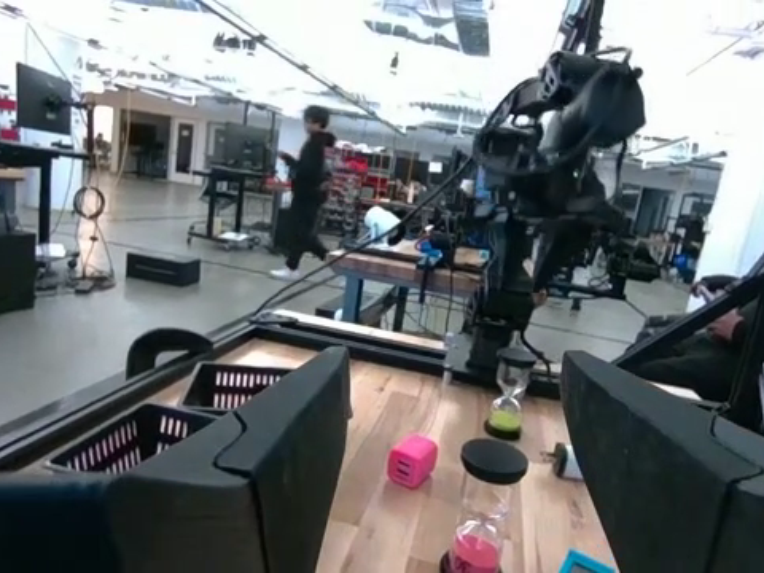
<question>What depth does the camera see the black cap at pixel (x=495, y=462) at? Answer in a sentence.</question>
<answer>The black cap at pixel (x=495, y=462) has a depth from the camera of 34.2 cm.</answer>
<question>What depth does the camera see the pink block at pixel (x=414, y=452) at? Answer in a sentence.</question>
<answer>The pink block at pixel (x=414, y=452) has a depth from the camera of 47.4 cm.</answer>
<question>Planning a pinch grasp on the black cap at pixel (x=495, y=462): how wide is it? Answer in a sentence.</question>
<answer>The width across the black cap at pixel (x=495, y=462) works out to 4.2 cm.</answer>
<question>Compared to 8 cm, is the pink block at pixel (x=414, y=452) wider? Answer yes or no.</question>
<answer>No</answer>
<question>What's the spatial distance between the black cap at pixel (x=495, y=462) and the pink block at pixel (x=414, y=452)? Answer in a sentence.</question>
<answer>The vector from the black cap at pixel (x=495, y=462) to the pink block at pixel (x=414, y=452) has a length of 14.6 cm.</answer>
